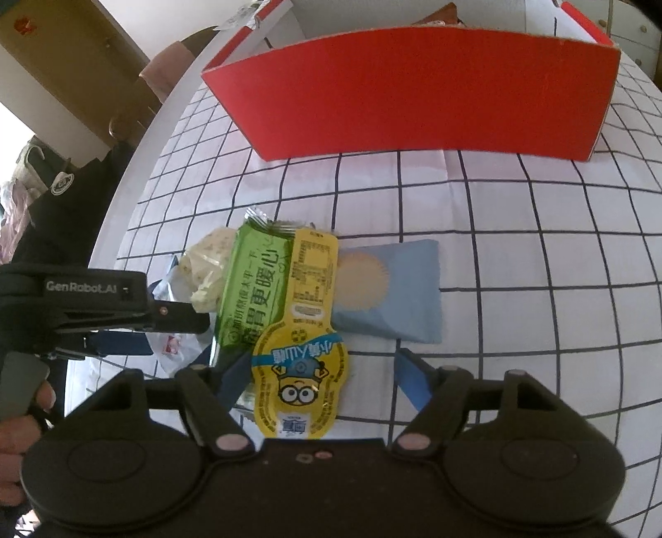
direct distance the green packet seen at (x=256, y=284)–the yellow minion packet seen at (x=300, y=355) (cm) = 4.4
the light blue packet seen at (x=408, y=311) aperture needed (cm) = 5.9
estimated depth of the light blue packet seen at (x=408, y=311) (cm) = 16.8
